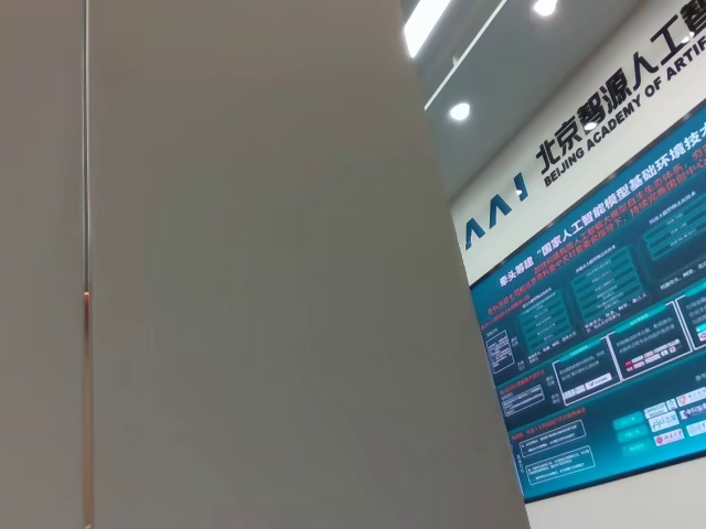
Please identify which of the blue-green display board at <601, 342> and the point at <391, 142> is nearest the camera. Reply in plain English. When the blue-green display board at <601, 342> and the point at <391, 142> are compared by distance to the camera, the closer is the point at <391, 142>.
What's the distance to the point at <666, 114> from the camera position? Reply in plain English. The point at <666, 114> lies at roughly 4.01 m from the camera.
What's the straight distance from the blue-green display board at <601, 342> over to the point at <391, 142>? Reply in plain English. The estimated distance from the point at <391, 142> to the blue-green display board at <601, 342> is 3.92 m.
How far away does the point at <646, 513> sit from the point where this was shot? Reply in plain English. The point at <646, 513> appears at a camera distance of 3.89 m.
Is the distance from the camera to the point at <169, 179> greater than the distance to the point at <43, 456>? Yep
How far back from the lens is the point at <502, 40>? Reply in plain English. The depth of the point at <502, 40> is 4.43 m.
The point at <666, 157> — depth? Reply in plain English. The range from the camera to the point at <666, 157> is 3.99 m.
